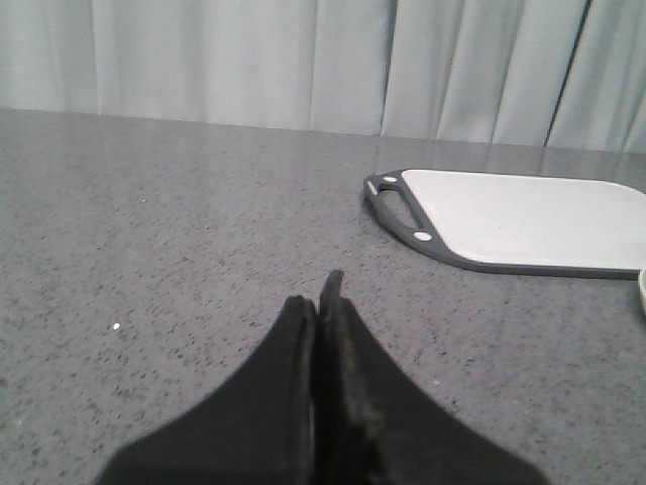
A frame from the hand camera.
Looking at this photo, what's the depth of the spot at pixel 73,392? Reply in plain English.
Around 25.3 cm.
How far does the camera sit from the spot at pixel 556,437? Reply in plain English.
25.5 cm.
Say which is nearer to the lens: the spot at pixel 618,417 or the spot at pixel 26,173. Reply in plain English.
The spot at pixel 618,417, by the look of it.
Depth estimate for the spot at pixel 629,321, please. Reply in plain English.
Roughly 36.2 cm.
Looking at this photo, what's the depth of the spot at pixel 516,87? Reply in plain English.
About 78.9 cm.
Estimate the distance from the camera to the spot at pixel 443,440. Reply in plain English.
The depth is 6.5 cm.
What's the 3D distance the spot at pixel 26,173 to the spot at pixel 443,440? Reply in plain English.
56.0 cm or so.
